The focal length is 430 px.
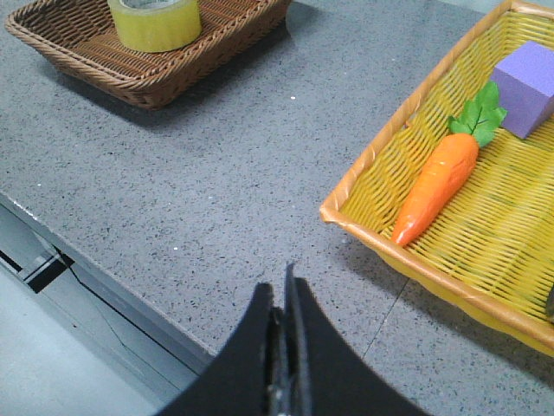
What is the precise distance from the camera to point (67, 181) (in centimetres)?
42.4

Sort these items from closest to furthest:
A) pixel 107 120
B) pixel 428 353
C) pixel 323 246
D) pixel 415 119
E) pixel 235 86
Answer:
pixel 428 353, pixel 323 246, pixel 415 119, pixel 107 120, pixel 235 86

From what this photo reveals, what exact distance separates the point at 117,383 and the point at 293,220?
877mm

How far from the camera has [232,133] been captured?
1.539 feet

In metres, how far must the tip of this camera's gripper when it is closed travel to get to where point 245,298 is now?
0.23

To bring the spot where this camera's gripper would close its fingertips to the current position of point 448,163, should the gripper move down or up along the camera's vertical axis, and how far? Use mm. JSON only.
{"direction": "up", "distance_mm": 62}

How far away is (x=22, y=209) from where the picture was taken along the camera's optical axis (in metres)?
0.40

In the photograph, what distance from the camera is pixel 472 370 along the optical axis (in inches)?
11.90

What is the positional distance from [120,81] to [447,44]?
433mm

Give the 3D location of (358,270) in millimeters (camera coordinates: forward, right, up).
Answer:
(354, 70, -60)

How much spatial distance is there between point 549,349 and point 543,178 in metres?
0.21

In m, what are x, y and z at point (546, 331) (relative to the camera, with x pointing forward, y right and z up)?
(0.252, 0.160, -0.078)

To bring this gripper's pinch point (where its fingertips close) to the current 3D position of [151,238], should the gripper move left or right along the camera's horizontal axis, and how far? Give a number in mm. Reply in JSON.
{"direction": "left", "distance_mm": 112}

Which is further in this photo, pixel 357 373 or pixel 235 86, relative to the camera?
pixel 235 86

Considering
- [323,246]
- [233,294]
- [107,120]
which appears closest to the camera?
[233,294]

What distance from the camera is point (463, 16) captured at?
0.64 metres

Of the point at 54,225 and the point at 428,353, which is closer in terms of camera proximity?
the point at 428,353

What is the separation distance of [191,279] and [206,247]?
33mm

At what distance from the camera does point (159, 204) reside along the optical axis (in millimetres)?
404

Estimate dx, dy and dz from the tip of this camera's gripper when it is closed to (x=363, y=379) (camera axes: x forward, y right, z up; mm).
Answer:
(-47, 11, 3)

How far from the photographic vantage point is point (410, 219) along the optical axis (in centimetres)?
35.3

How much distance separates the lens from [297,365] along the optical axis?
78 millimetres

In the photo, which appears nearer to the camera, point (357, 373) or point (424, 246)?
point (357, 373)

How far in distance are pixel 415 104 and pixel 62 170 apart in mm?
353

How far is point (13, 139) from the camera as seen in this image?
0.47m

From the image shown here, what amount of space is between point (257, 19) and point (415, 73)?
0.689ft

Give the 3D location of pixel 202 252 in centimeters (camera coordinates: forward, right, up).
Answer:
(36.8, -6.2, -4.7)
